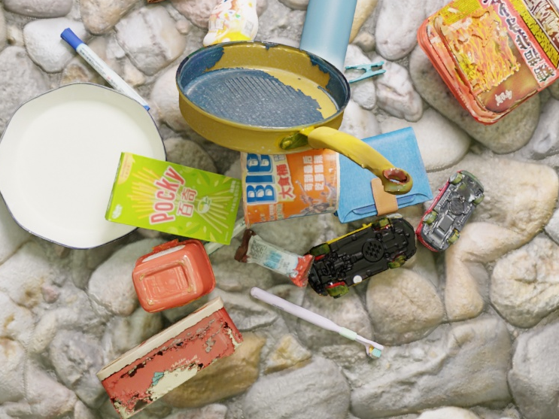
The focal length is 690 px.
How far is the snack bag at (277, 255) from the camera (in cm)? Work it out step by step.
Edges: (240, 244), (309, 273)
Actual span ≈ 9.5 cm
Apparent span = √((309 − 240)² + (273 − 244)²) = 75 px
Distance = focal length × actual span / apparent span = 690 × 9.5 / 75 = 87.4 cm
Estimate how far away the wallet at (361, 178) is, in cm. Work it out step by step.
Edges: (336, 212), (430, 187)
Actual span ≈ 12.9 cm
Apparent span = √((430 − 336)² + (212 − 187)²) = 97 px
Distance = focal length × actual span / apparent span = 690 × 12.9 / 97 = 91.8 cm
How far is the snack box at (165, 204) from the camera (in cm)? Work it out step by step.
Edges: (113, 185), (236, 212)
Actual span ≈ 15.5 cm
Apparent span = √((236 − 113)² + (212 − 185)²) = 126 px
Distance = focal length × actual span / apparent span = 690 × 15.5 / 126 = 84.9 cm
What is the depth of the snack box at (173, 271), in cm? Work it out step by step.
Edges: (134, 287), (210, 262)
Actual span ≈ 9.8 cm
Apparent span = √((210 − 134)² + (287 − 262)²) = 80 px
Distance = focal length × actual span / apparent span = 690 × 9.8 / 80 = 84.5 cm
